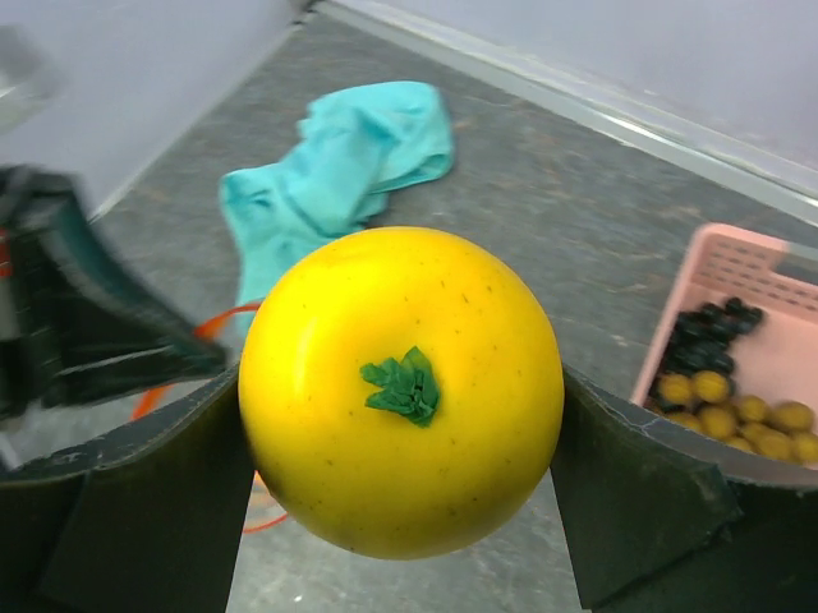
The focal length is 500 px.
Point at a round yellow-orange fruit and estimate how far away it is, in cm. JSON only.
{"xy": [387, 485], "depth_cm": 9.2}
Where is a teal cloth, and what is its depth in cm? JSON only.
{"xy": [376, 139], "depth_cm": 59.3}
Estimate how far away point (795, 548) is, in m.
0.055
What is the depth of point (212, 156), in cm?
68.0
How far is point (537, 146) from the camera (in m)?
0.584
